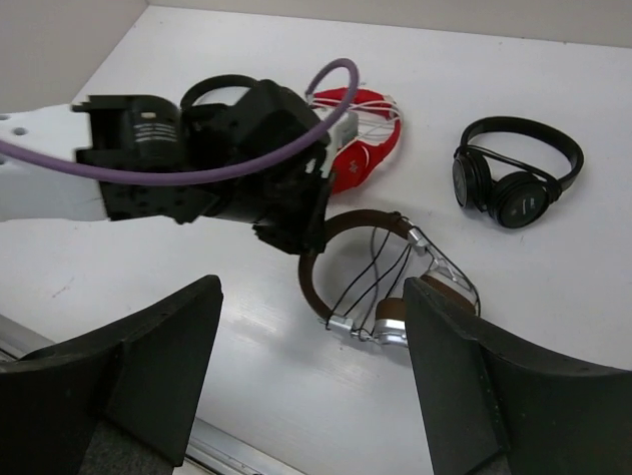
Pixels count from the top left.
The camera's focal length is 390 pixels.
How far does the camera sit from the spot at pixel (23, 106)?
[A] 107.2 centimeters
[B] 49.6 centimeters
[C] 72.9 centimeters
[C] 72.9 centimeters
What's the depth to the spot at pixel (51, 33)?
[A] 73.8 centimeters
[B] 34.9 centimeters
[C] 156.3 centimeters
[A] 73.8 centimeters
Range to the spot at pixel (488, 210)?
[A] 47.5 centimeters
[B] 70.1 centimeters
[A] 47.5 centimeters
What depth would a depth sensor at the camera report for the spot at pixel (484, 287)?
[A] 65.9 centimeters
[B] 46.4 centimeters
[B] 46.4 centimeters
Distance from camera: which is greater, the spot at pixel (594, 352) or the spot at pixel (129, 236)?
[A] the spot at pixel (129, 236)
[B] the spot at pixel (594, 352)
[A] the spot at pixel (129, 236)
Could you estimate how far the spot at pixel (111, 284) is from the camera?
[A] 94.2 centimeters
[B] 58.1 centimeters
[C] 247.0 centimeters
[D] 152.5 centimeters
[B] 58.1 centimeters
